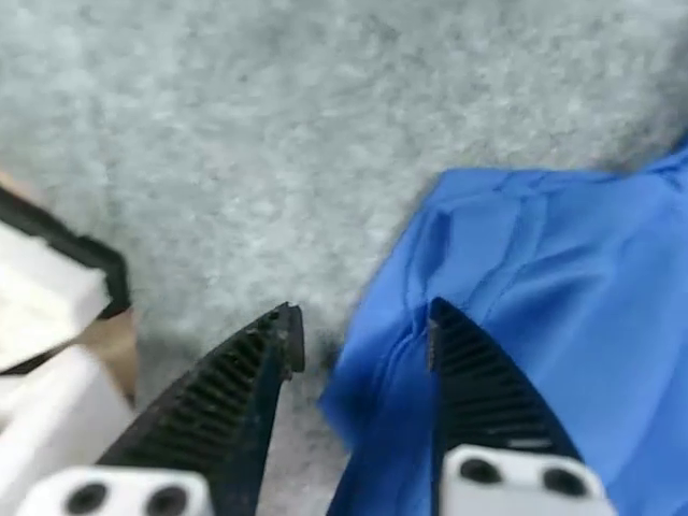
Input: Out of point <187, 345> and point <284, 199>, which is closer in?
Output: point <284, 199>
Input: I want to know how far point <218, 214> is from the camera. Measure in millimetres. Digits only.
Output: 116
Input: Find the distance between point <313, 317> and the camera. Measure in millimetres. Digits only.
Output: 128
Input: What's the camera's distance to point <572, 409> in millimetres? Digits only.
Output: 116
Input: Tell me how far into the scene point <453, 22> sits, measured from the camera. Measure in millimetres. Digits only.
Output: 92
